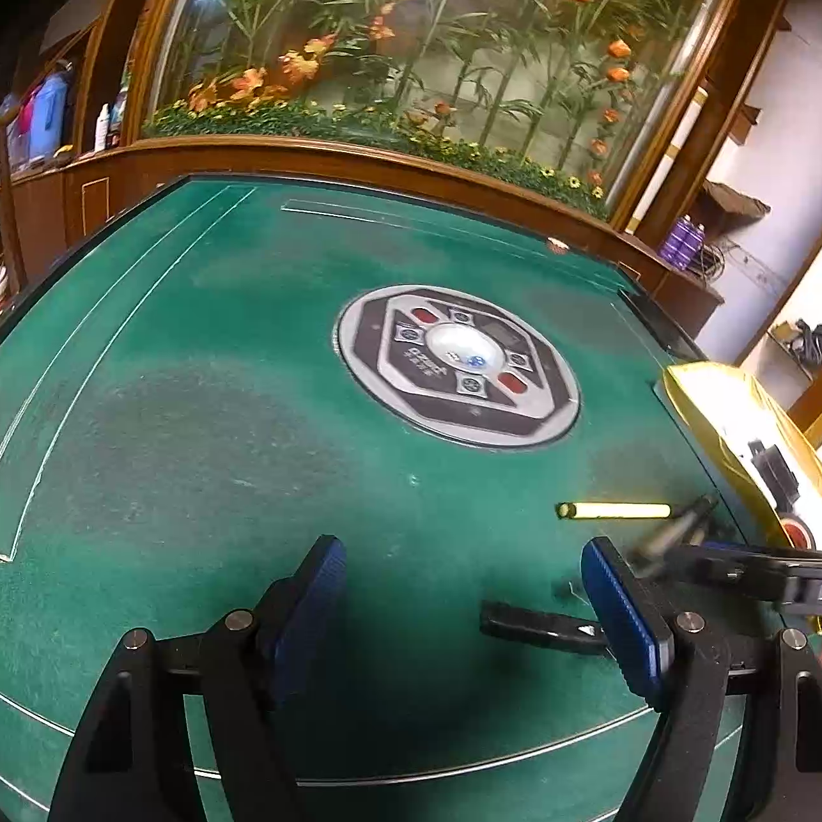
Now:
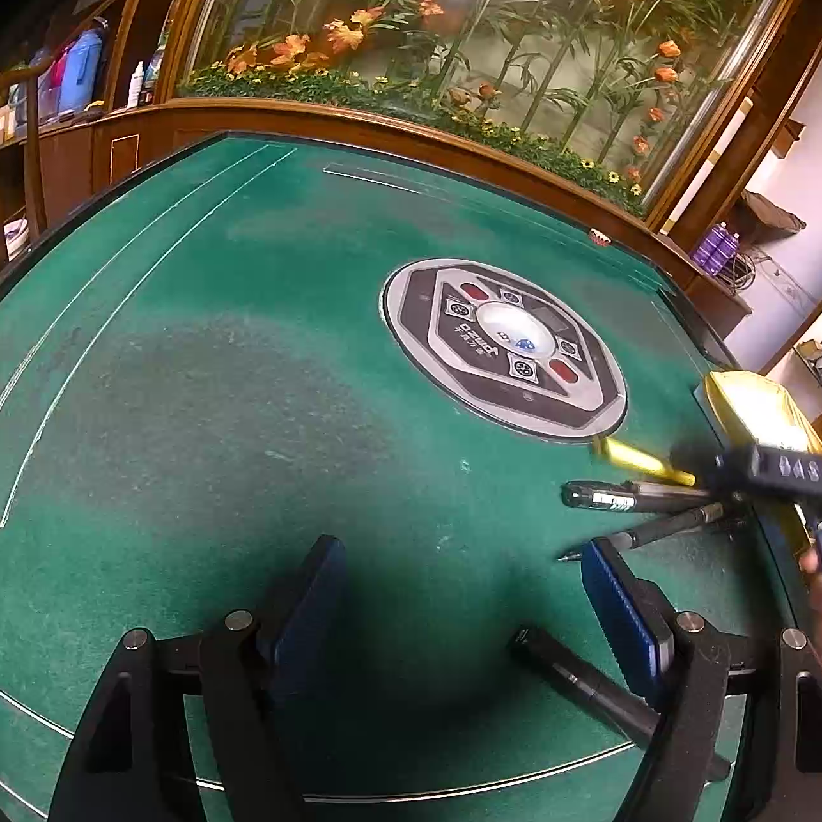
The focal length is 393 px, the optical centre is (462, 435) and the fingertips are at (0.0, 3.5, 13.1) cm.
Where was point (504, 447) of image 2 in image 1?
[451, 461]
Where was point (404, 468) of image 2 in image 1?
[356, 486]
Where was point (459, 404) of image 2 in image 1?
[408, 424]
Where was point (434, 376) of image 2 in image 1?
[384, 400]
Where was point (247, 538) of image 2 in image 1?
[221, 556]
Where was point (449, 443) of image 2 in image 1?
[398, 461]
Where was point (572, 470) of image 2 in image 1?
[520, 476]
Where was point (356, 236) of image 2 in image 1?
[312, 272]
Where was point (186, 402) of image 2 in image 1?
[164, 441]
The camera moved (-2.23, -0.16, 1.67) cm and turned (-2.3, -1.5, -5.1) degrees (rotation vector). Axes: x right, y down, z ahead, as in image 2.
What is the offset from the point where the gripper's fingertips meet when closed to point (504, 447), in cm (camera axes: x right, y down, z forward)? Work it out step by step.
In image 1: (451, 461)
Lens distortion: small
Without the rotation = (451, 461) rotated by (2.3, 1.5, 5.1) degrees = (460, 445)
Parallax in x = 460 - 504 = -44 px
Pixels from centre = 460 - 462 = -2 px
Depth = (focal length · move right - pixels from centre · move ahead) / parallax = (393 · (-2.23) - (-2) · 1.67) / (-44) = (-876.39 - (-3.34)) / (-44) = -873.05 / (-44) = 19.8 cm
Right of the camera = (x - centre x) · depth / focal length = (504 - 462) · 19.8 / 393 = 2.1 cm
Down from the camera = (y - centre y) · depth / focal length = (447 - 435) · 19.8 / 393 = 0.6 cm
From the fingertips = (right, down, depth) - fingertips = (2.1, 0.6, 19.8) - (0.0, 3.5, 13.1) = (2.1, -2.9, 6.7) cm
Would the fingertips close on that exact spot? no
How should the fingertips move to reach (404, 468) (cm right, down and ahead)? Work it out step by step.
In image 1: (356, 486)
Lens distortion: small
Without the rotation = (356, 486) rotated by (2.3, 1.5, 5.1) degrees = (364, 461)
Parallax in x = 364 - 404 = -40 px
Pixels from centre = 364 - 462 = -98 px
Depth = (focal length · move right - pixels from centre · move ahead) / parallax = (393 · (-2.23) - (-98) · 1.67) / (-40) = (-876.39 - (-163.66)) / (-40) = -712.73 / (-40) = 17.8 cm
Right of the camera = (x - centre x) · depth / focal length = (404 - 462) · 17.8 / 393 = -2.6 cm
Down from the camera = (y - centre y) · depth / focal length = (468 - 435) · 17.8 / 393 = 1.5 cm
From the fingertips = (right, down, depth) - fingertips = (-2.6, 1.5, 17.8) - (0.0, 3.5, 13.1) = (-2.6, -2.0, 4.7) cm
Would the fingertips close on that exact spot? no
